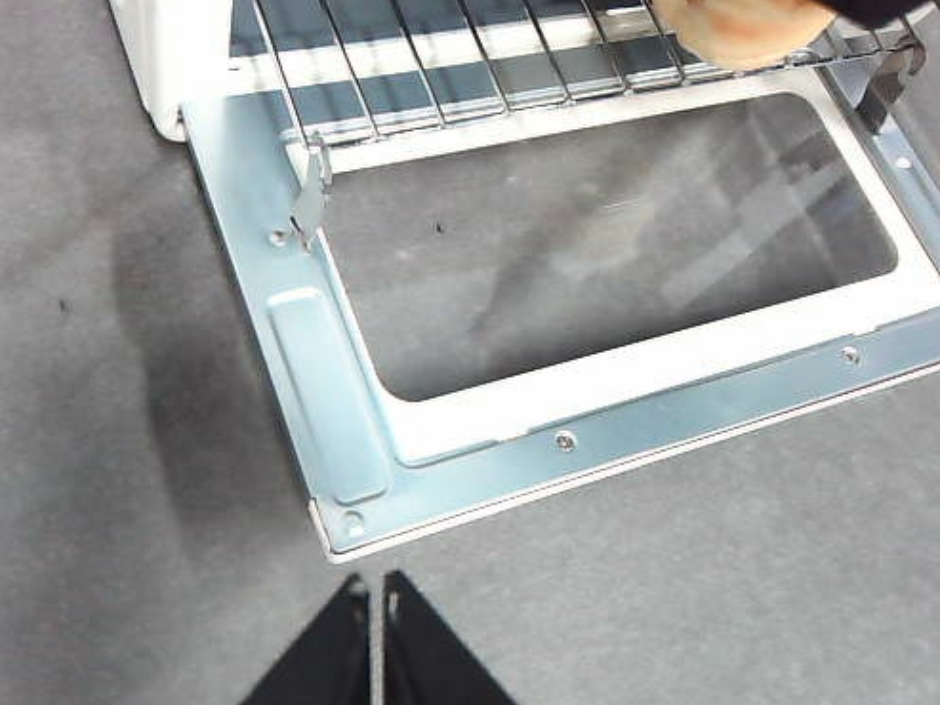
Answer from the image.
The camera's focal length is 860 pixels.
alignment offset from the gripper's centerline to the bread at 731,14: 10.8cm right, 8.7cm up.
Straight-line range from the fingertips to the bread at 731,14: 22.5cm.
